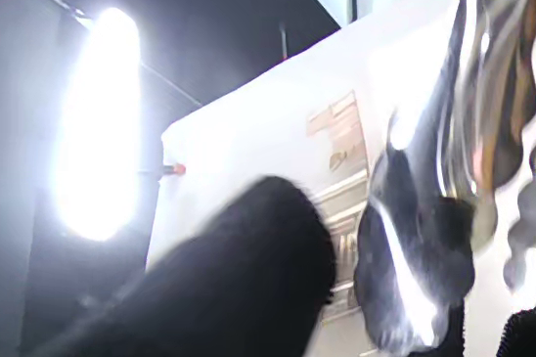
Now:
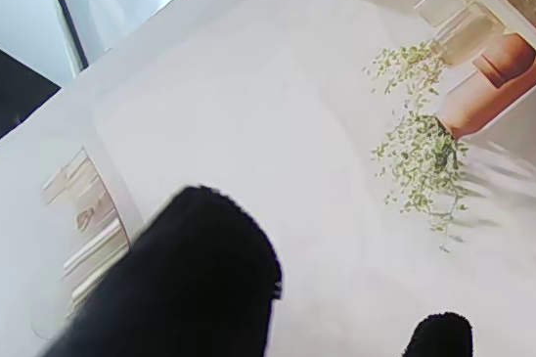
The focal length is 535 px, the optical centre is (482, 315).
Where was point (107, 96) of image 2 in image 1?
[383, 47]
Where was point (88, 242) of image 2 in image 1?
[336, 183]
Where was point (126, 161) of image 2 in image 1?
[386, 116]
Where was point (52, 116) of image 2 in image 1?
[330, 53]
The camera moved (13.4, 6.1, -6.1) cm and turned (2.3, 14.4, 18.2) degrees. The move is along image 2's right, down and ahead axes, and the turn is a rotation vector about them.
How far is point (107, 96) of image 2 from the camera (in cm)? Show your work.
In image 1: (383, 47)
Lens distortion: too large to triangulate
Estimated depth ~ 100.1 cm
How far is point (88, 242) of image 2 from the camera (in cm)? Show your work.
In image 1: (336, 183)
Lens distortion: small
Without the rotation = (336, 183) rotated by (-2.3, -14.4, -18.2) degrees = (145, 272)
Parallax in x = 145 - 88 = 57 px
Pixels from centre = 145 - 482 = -337 px
Depth = (focal length * move right - pixels from centre * move ahead) / parallax = (535 * 13.4 - (-337) * (-6.1)) / 57 = (7169 - 2055.7) / 57 = 5113.3 / 57 = 89.7 cm
